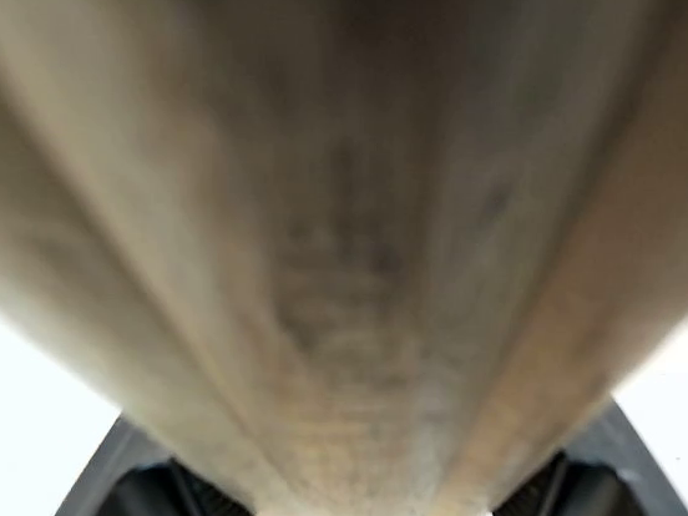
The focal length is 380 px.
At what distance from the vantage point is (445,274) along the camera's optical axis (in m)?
0.041

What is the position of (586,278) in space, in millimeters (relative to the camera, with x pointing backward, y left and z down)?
(-40, -26, 2)

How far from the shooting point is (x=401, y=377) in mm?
48

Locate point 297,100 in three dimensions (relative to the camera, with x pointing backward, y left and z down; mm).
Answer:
(-35, 4, -14)

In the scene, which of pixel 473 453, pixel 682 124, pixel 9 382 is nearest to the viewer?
pixel 682 124

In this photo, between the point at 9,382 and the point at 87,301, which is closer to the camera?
the point at 87,301

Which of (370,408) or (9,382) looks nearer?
(370,408)

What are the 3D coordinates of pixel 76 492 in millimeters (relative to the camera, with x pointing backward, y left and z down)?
(-47, 33, 29)

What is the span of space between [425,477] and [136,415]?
0.044 m

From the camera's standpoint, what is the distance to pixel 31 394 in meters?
0.310

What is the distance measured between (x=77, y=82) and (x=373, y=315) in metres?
0.036

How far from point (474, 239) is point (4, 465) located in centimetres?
36.2

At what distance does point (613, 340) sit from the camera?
0.043 meters

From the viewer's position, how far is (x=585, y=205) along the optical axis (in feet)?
0.118

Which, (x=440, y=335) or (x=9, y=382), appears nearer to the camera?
(x=440, y=335)

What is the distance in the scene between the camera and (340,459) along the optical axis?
0.057m

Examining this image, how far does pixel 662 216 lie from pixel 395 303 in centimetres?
2.7

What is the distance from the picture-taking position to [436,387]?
0.049 metres

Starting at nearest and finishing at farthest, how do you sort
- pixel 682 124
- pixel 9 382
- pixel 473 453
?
1. pixel 682 124
2. pixel 473 453
3. pixel 9 382

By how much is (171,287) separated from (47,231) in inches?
0.46

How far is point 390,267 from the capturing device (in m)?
0.041

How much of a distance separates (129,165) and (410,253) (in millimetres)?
28

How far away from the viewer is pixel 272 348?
4.7 cm
